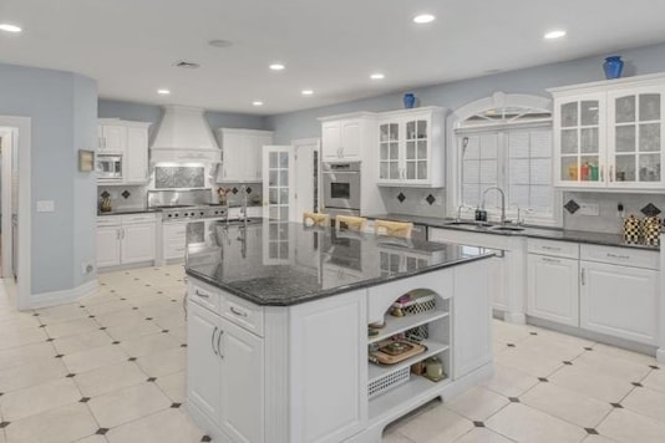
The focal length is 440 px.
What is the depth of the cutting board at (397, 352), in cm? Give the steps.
Edge pixels: (368, 357), (425, 345)
Real span ≈ 36.6 cm
Apparent span = √((425 − 368)² + (357 − 345)²) = 58 px
Depth = focal length × real span / apparent span = 440 × 36.6 / 58 = 277.7 cm
